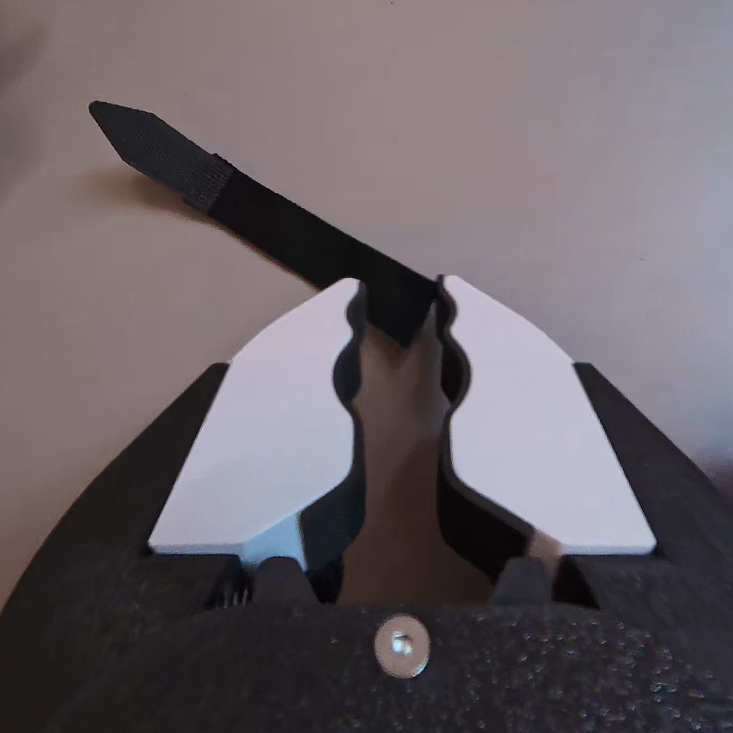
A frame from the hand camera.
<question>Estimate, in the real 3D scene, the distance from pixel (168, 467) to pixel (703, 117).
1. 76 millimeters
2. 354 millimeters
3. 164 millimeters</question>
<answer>3</answer>
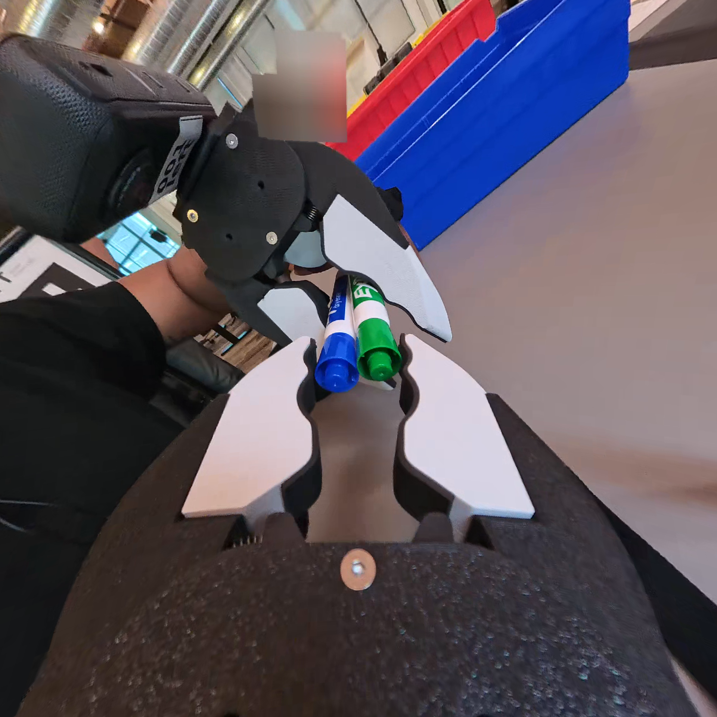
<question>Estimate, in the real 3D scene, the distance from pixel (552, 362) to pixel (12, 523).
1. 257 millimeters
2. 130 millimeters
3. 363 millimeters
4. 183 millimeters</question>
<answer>3</answer>
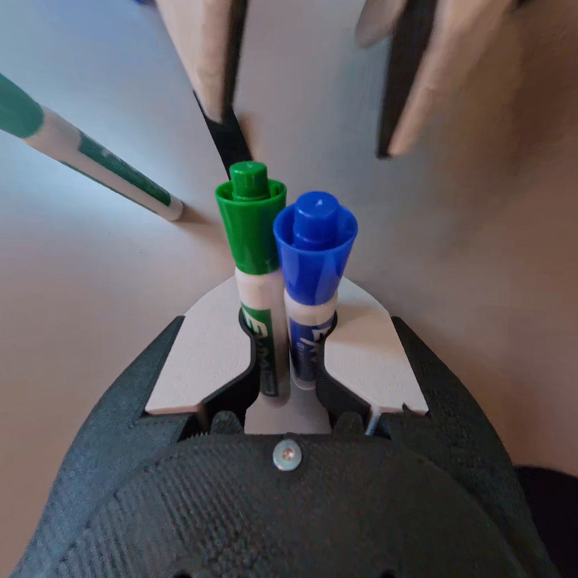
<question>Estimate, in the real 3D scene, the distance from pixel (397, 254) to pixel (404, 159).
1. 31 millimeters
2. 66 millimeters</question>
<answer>2</answer>
